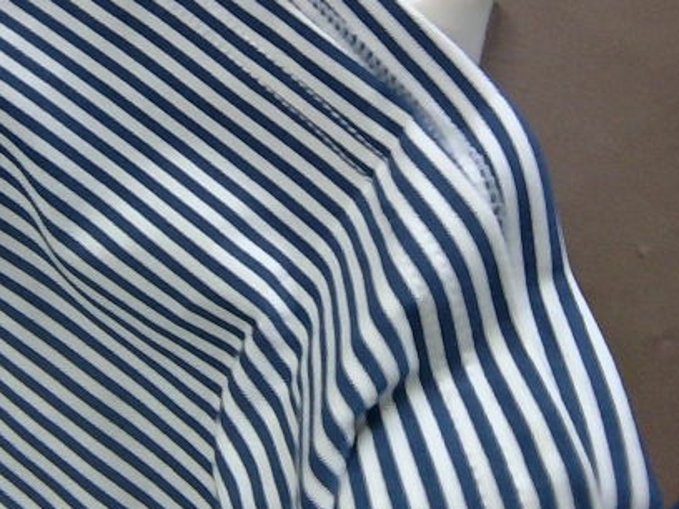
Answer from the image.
| point (451, 391) camera range | 17.8 cm |
| line length point (361, 88) to point (576, 403) | 9.2 cm |
| less depth (point (4, 228) vs point (576, 403)) | point (576, 403) |
| range to point (396, 167) | 19.5 cm |
| point (235, 449) z distance from camera | 20.5 cm |
| point (361, 88) depth (from camera) | 20.0 cm |
| point (578, 140) z distance from camera | 20.4 cm |
